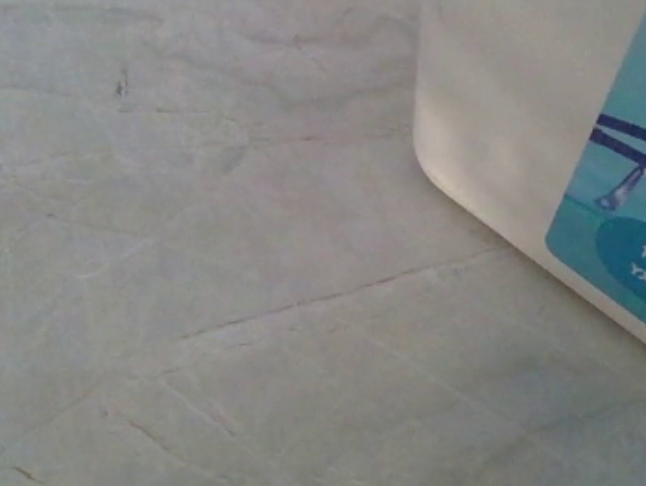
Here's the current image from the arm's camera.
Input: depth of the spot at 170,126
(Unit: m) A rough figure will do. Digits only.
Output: 0.19
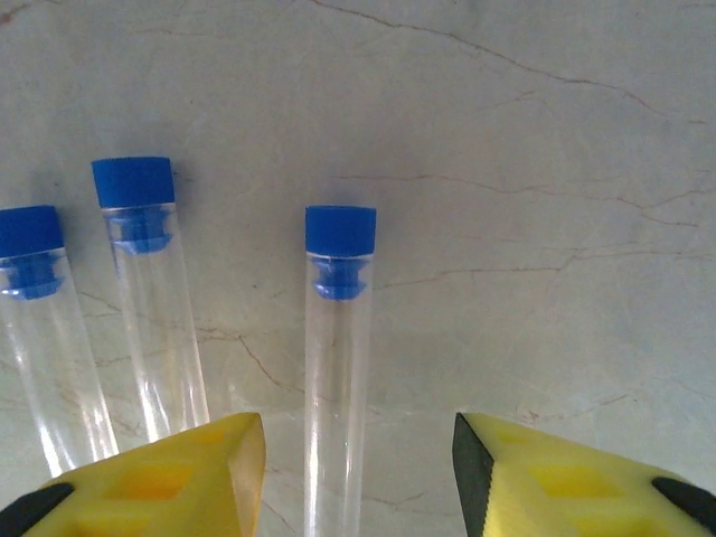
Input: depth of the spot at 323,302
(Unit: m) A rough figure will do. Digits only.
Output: 0.11
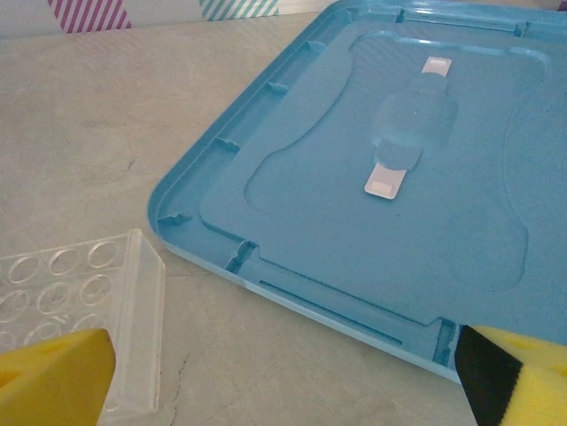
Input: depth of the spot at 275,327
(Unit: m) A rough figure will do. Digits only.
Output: 0.17
